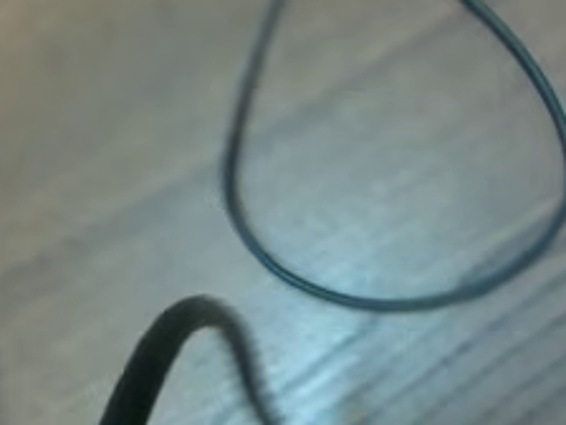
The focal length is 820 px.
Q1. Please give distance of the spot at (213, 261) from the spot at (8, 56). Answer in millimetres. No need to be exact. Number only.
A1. 143

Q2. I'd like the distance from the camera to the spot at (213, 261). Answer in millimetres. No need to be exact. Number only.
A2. 336

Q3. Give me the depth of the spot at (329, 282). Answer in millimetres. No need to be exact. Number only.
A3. 328

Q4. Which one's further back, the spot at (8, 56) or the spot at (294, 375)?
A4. spot at (8, 56)

